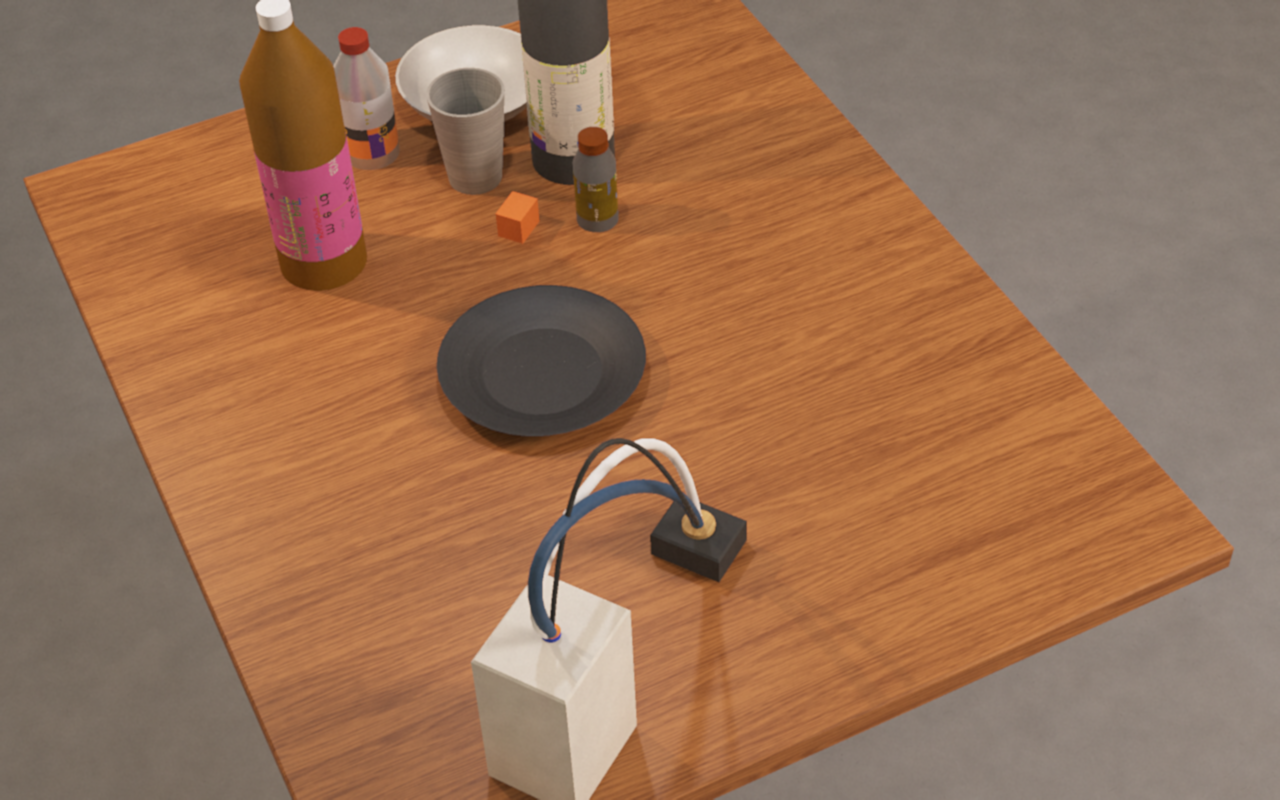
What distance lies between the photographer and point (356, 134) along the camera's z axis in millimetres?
2082

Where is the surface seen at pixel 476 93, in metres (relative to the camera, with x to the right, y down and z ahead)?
(-0.168, -0.315, 2.064)

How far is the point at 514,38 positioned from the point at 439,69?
0.293 ft

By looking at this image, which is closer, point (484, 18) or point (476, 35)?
point (476, 35)

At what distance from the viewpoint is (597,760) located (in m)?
1.575

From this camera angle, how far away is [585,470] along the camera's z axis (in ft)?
4.710

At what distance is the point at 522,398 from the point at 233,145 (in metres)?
0.501

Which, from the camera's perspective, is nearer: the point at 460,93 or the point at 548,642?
the point at 548,642

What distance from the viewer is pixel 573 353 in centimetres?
192.0

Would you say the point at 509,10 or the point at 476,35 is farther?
the point at 509,10

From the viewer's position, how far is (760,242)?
2023 millimetres

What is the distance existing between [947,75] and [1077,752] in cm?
141.3

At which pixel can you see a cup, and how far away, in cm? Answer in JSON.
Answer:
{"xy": [469, 127], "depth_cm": 200.7}

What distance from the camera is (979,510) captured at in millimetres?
1779

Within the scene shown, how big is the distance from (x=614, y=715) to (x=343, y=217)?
0.623 metres

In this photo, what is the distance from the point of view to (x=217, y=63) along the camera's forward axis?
366.5cm

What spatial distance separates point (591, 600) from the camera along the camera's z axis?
1526mm

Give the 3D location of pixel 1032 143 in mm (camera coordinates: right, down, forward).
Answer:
(673, -440, 3446)
